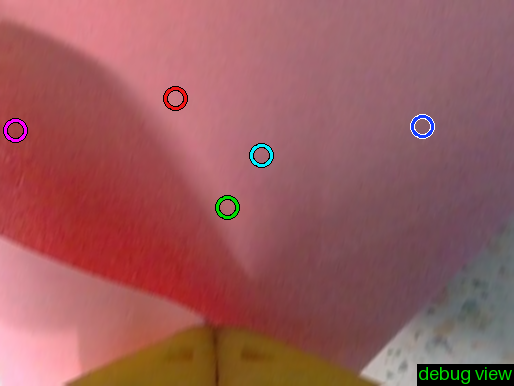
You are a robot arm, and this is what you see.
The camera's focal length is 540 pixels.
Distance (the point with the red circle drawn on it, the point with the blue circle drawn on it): 4 cm
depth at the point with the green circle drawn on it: 9 cm
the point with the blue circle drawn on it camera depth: 9 cm
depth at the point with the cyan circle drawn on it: 9 cm
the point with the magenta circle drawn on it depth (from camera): 9 cm
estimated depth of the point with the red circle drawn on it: 9 cm
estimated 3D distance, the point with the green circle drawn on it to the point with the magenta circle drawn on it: 4 cm
